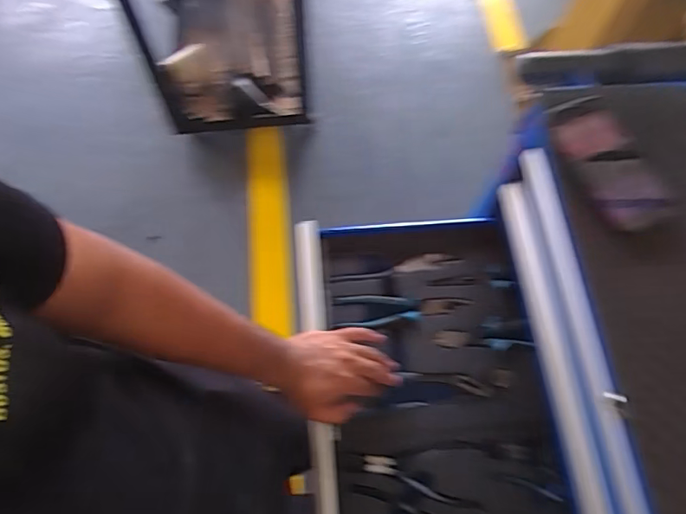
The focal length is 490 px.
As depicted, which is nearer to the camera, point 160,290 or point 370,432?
point 160,290

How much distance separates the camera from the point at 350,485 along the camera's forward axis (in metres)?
0.616

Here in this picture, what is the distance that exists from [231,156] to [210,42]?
1.468 ft

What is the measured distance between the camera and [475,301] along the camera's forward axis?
0.707 m

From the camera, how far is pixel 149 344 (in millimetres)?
478

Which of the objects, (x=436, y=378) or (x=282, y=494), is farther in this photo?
(x=436, y=378)

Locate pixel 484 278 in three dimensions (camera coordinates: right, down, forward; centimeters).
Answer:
(20.7, 3.1, 72.1)

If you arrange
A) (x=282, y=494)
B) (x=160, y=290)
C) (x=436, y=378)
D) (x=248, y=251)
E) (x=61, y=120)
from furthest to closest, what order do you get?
(x=61, y=120) > (x=248, y=251) > (x=436, y=378) > (x=282, y=494) > (x=160, y=290)

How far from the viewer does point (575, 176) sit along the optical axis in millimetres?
509

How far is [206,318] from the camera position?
50.2 centimetres

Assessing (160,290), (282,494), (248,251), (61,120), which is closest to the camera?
(160,290)

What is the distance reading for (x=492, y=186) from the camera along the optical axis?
163.1cm

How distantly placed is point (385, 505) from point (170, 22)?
1818 millimetres

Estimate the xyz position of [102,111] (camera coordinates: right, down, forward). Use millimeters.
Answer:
(-905, -549, 1854)

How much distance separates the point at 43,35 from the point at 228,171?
118.5 centimetres

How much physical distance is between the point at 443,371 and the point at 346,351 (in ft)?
0.500

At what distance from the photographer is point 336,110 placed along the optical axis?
1751 millimetres

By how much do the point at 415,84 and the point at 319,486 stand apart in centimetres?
156.2

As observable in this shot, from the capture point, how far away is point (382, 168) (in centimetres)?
172.6

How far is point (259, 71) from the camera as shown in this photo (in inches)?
67.61

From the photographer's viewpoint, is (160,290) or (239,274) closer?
(160,290)

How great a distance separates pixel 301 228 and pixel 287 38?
1.332 m

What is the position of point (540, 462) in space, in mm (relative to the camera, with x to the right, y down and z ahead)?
(253, 263, 629)
